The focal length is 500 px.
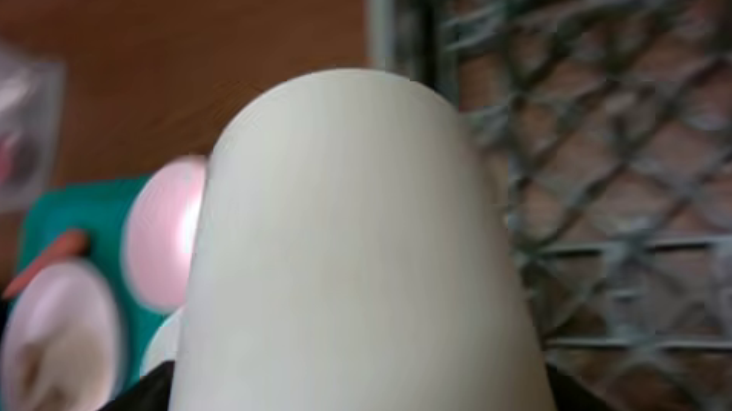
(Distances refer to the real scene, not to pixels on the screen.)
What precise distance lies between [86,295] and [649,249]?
0.482 metres

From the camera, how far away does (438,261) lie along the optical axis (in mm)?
82

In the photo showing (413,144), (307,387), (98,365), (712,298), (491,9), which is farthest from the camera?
(98,365)

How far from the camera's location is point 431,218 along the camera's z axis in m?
0.087

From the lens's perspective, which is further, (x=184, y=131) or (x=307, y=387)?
(x=184, y=131)

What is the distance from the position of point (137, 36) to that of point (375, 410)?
0.604m

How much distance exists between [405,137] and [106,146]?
547 millimetres

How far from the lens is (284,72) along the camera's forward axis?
0.437 m

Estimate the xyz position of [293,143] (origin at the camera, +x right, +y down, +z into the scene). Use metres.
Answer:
(-0.014, -0.012, 0.095)

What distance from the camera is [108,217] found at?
49.3 centimetres

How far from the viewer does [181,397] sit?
7.6 cm

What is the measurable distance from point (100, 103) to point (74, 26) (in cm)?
14.9

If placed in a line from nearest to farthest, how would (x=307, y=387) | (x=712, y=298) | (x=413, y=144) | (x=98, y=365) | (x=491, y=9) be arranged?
(x=307, y=387) → (x=413, y=144) → (x=712, y=298) → (x=491, y=9) → (x=98, y=365)

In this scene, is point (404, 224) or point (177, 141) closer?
point (404, 224)

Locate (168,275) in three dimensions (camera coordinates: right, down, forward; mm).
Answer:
(-160, 56, 398)

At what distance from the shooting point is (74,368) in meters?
0.467

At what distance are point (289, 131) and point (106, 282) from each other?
450 mm

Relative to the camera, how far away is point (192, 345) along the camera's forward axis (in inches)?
3.22

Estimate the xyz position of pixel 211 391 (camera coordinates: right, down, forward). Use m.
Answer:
(-0.023, 0.028, 0.073)

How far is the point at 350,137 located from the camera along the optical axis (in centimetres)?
9.4

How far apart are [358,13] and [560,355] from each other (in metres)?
0.297

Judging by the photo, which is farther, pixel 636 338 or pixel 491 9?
pixel 491 9

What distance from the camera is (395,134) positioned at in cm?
9.7
